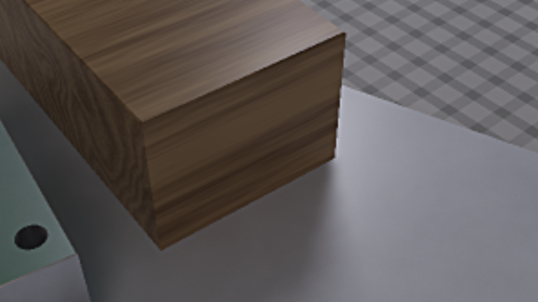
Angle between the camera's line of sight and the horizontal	43 deg
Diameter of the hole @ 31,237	0.013 meters
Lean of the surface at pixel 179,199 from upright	0 deg
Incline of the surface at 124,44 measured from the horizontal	0 deg
